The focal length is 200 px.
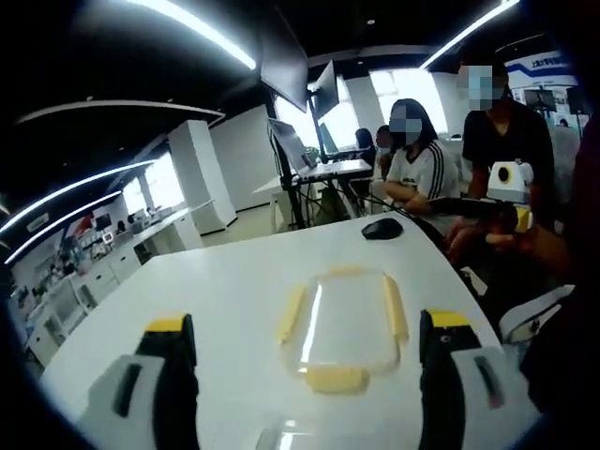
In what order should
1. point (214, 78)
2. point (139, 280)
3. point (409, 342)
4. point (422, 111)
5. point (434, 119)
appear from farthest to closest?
point (434, 119), point (214, 78), point (422, 111), point (139, 280), point (409, 342)

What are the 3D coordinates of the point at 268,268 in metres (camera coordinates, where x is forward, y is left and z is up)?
(0.453, 0.084, -0.105)

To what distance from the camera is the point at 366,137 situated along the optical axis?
2034 mm

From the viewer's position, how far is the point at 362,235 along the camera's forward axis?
1.563 feet

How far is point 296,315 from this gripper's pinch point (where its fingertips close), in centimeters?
16.9

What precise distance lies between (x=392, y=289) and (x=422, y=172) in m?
0.776

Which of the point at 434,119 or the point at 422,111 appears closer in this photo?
the point at 422,111

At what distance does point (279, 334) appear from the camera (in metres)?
0.252

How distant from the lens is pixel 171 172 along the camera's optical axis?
4317 mm

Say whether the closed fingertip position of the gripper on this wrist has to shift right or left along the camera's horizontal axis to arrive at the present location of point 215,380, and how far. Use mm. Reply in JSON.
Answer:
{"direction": "left", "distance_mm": 118}

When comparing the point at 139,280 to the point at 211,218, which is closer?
the point at 139,280

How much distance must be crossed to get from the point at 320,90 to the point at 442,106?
14.082 ft

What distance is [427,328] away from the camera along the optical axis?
7.0 centimetres

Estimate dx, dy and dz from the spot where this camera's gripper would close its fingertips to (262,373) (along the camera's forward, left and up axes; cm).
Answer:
(6.8, 5.1, -13.8)

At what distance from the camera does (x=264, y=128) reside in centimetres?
423.5

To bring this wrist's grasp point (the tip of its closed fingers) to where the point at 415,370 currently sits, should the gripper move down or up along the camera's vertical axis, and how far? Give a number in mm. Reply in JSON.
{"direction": "down", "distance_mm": 106}

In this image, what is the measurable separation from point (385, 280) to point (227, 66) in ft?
11.536

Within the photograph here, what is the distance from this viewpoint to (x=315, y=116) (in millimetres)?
1345

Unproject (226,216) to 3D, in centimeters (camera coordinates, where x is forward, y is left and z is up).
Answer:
(407.2, 169.3, 16.9)

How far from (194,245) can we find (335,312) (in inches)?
117.04

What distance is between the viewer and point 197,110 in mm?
3065

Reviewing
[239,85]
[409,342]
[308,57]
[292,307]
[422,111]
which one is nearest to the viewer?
[409,342]

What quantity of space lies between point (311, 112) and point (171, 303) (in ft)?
4.792

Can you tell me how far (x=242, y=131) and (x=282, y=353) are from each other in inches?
195.28

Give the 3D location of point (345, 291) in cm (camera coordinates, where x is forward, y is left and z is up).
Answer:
(31.0, -6.8, -11.1)

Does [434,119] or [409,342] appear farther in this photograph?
[434,119]

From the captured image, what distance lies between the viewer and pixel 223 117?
13.694 ft
